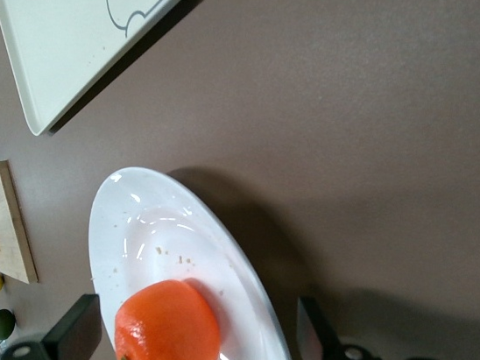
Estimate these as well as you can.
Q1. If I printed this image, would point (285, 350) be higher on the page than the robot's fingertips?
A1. No.

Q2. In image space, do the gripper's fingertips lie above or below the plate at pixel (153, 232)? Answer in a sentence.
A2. The gripper's fingertips appear below the plate at pixel (153, 232) in the image.

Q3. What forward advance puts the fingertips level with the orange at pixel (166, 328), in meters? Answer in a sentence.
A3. The axial distance from the jaws to the orange at pixel (166, 328) is 0.039 meters.

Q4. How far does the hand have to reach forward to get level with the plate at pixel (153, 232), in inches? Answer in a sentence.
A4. Along where the gripper points, the separation between its tips and the plate at pixel (153, 232) is 4.2 inches.

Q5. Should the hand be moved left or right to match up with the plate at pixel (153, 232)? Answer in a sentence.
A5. In the photo, the plate at pixel (153, 232) is found to the left of the gripper.

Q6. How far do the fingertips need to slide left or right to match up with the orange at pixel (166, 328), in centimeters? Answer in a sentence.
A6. With respect to the gripper tips, the lateral displacement of the orange at pixel (166, 328) is 2.4 centimeters left.

